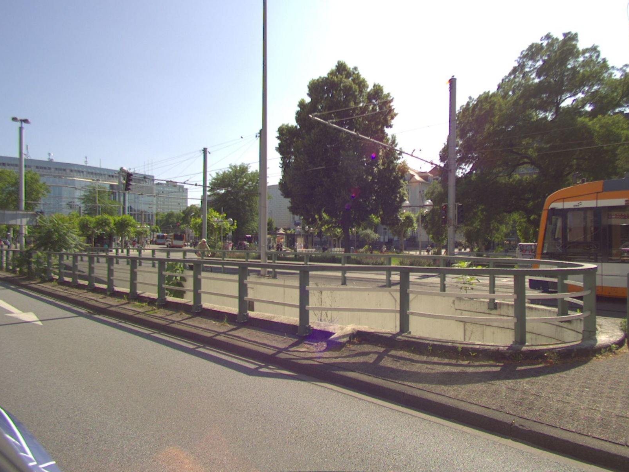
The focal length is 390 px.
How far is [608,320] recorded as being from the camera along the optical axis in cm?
725

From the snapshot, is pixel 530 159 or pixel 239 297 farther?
pixel 530 159

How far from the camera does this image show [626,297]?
9.77 m

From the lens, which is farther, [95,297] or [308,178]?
[308,178]

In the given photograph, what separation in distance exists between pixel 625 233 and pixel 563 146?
20.9 metres

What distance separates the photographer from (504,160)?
32.2 meters

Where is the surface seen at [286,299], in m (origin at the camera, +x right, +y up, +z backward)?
(-0.87, -1.92, -12.29)

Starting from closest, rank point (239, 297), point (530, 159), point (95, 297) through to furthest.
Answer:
point (95, 297)
point (239, 297)
point (530, 159)

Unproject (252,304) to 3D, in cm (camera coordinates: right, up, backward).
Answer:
(-209, -227, -1348)

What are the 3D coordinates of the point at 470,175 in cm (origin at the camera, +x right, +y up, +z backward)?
(1563, 590, -3883)

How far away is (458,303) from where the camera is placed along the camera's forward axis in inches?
327

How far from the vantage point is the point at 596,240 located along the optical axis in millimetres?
10330

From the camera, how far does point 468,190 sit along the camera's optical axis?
33.5 metres

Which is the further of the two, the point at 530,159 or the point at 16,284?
the point at 530,159

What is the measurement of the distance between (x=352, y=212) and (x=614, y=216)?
19.7 metres

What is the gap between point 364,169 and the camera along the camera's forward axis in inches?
1200

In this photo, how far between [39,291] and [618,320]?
642 inches

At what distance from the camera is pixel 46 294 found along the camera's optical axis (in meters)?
12.5

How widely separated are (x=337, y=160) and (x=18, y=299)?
812 inches

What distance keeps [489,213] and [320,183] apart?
47.9ft

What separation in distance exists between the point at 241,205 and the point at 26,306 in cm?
6097

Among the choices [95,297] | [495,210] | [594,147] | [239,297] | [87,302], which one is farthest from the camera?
[495,210]

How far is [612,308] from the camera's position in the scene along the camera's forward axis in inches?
376
